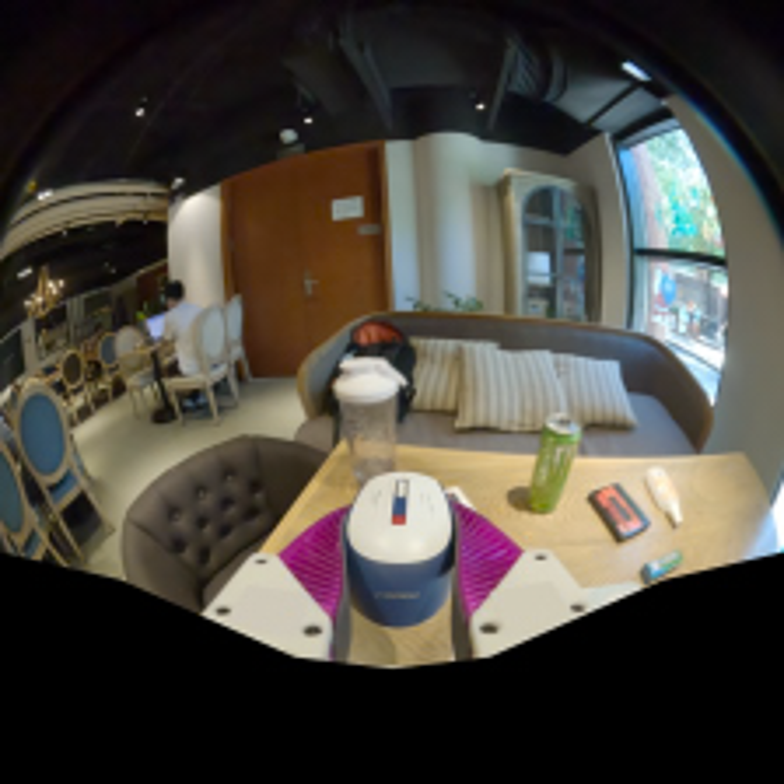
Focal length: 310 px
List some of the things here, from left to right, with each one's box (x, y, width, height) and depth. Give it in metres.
- dark tufted armchair: [122, 438, 204, 174], 0.642 m
- black backpack: [326, 318, 90, 126], 1.543 m
- clear plastic bottle: [336, 357, 70, 129], 0.433 m
- striped pillow: [410, 336, 56, 77], 1.299 m
- striped pillow: [455, 343, 112, 87], 1.153 m
- glass display cabinet: [500, 172, 98, 150], 2.046 m
- green beverage can: [528, 413, 53, 101], 0.364 m
- striped pillow: [553, 354, 84, 73], 1.088 m
- black and red box: [588, 483, 63, 59], 0.378 m

